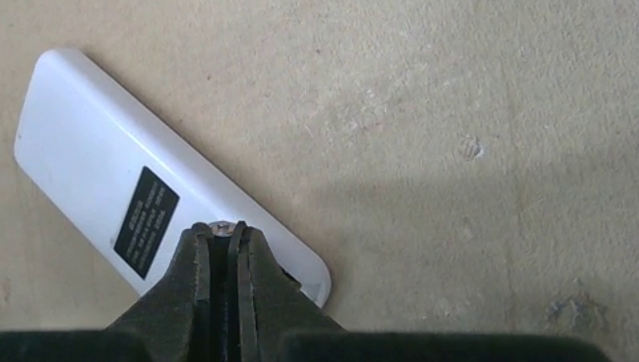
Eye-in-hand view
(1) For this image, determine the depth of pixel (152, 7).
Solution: I'd estimate 18.9 centimeters.
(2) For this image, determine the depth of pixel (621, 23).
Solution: I'd estimate 13.0 centimeters.
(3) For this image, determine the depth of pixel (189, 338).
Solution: I'd estimate 8.2 centimeters.
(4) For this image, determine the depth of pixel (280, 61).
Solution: I'd estimate 17.0 centimeters.
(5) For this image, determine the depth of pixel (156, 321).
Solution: I'd estimate 9.0 centimeters.
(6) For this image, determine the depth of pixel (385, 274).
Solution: I'd estimate 16.8 centimeters.
